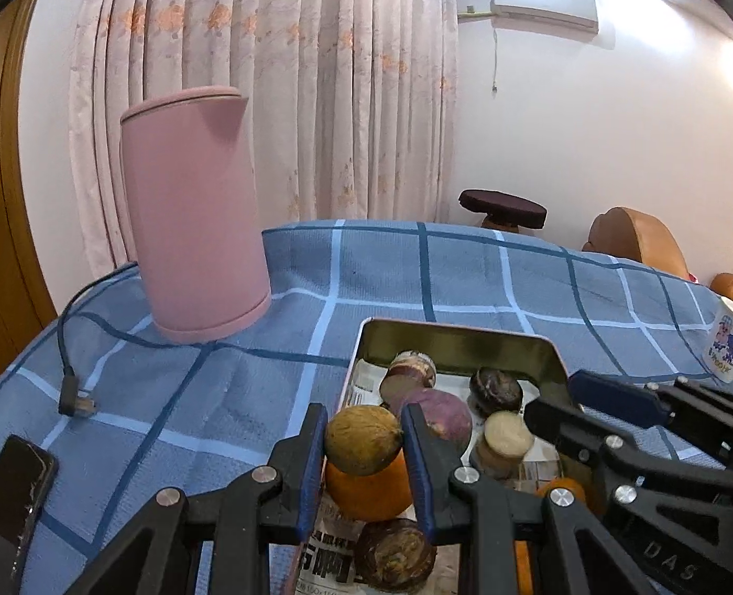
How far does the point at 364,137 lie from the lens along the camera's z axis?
4.596 ft

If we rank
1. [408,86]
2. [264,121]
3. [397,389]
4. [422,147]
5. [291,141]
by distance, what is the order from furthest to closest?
[422,147], [408,86], [291,141], [264,121], [397,389]

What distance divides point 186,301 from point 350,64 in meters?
1.289

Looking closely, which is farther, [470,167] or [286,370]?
[470,167]

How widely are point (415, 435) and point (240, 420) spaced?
0.490ft

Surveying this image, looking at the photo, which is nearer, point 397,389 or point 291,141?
point 397,389

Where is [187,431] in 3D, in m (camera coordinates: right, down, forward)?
(-0.124, 0.090, 0.183)

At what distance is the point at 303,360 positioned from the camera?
25.9 centimetres

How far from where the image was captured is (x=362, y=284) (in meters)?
0.369

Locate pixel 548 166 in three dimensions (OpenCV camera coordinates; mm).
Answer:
(1406, -1052, 2077)

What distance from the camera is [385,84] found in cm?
144.6

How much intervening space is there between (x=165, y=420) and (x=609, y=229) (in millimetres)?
2009

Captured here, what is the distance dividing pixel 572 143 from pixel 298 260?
8.273ft

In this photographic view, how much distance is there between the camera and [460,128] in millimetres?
2281

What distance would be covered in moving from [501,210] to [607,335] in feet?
5.884

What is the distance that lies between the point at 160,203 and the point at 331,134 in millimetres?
1207

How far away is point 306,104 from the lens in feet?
3.582

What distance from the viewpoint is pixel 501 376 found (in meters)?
0.207

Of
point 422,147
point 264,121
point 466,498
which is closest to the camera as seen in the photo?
point 466,498

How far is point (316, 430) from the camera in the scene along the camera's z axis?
0.098 meters

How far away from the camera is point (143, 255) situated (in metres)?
0.242

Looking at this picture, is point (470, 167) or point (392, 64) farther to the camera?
point (470, 167)

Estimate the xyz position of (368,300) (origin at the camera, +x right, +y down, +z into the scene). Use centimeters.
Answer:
(0.2, 0.4, 35.6)
